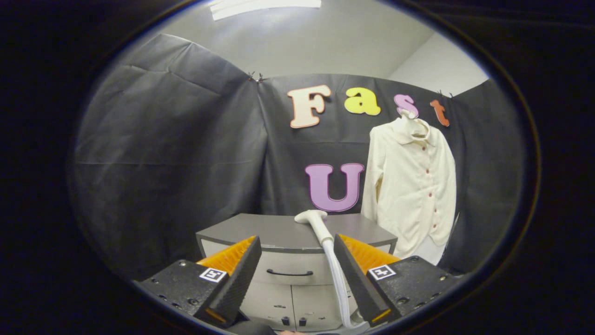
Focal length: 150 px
depth of the cream button-up shirt @ (413, 181) ... 17 inches
viewer distance to the grey cabinet @ (260, 230) ... 16 inches
distance from camera to the surface at (379, 241) ... 11 inches
camera-to-dark handle @ (285, 273) distance ... 11 inches
